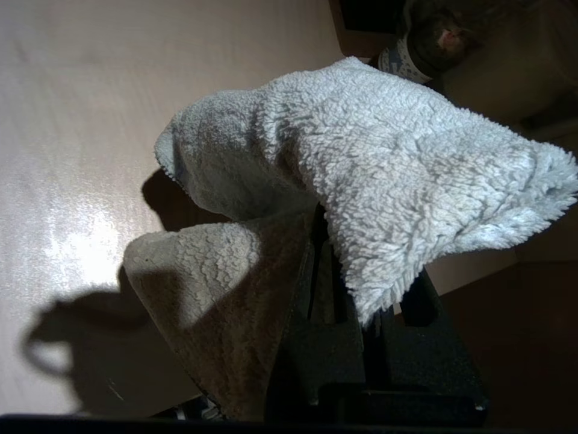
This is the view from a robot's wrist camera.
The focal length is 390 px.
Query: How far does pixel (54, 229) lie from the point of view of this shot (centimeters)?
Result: About 35.1 centimeters
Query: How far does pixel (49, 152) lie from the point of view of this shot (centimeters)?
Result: About 35.7 centimeters
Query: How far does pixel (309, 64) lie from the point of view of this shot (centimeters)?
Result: About 50.3 centimeters
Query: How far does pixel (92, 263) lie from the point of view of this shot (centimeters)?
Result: About 36.0 centimeters
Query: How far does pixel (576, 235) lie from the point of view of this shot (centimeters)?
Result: About 54.7 centimeters
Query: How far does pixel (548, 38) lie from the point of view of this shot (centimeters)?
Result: About 40.2 centimeters
